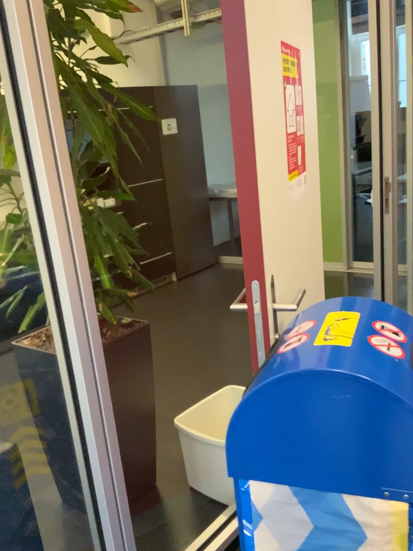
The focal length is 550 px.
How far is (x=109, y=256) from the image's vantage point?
1.90 metres

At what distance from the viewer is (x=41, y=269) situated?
134 centimetres

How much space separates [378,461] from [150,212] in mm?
1262

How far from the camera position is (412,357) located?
3.37ft

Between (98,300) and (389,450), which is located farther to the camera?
(98,300)

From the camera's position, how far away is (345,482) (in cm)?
94

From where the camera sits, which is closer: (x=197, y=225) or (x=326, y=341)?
(x=326, y=341)

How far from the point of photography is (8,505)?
1.60m

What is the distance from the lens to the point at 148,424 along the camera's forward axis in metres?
2.21

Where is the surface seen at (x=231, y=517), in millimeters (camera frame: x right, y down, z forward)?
(91, 899, 2039)

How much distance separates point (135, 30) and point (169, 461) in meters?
1.56

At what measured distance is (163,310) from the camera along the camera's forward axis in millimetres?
2030

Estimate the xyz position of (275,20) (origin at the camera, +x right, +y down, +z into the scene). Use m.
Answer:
(0.19, -0.69, 1.52)

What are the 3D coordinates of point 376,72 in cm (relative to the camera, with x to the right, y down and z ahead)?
(83, -99, 273)

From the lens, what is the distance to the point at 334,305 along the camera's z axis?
1186 mm

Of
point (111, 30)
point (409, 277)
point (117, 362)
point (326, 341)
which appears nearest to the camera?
point (326, 341)

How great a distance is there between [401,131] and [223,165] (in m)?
1.58

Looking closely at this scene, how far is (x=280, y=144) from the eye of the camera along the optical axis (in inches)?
57.2

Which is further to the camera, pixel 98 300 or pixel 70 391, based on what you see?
pixel 98 300

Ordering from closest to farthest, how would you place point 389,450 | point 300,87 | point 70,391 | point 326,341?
point 389,450
point 326,341
point 70,391
point 300,87

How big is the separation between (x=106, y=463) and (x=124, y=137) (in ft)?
3.42

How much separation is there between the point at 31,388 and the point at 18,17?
3.85 ft

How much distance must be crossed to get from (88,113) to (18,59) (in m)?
0.67
